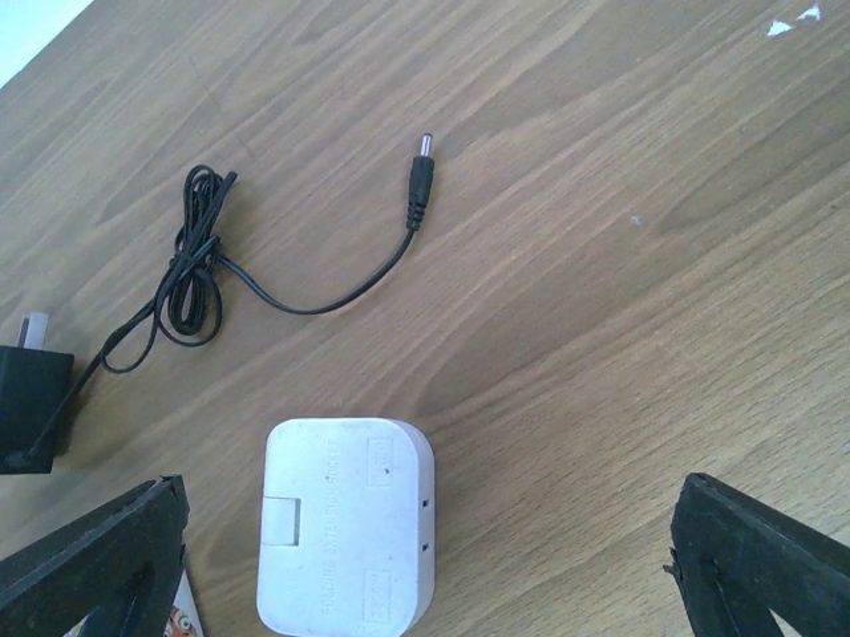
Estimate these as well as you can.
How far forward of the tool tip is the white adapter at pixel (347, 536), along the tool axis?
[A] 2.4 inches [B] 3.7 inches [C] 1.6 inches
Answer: C
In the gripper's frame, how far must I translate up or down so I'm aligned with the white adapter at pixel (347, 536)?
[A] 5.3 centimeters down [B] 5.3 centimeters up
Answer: A
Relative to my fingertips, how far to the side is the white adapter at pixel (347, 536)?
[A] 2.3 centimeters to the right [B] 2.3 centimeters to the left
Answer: B
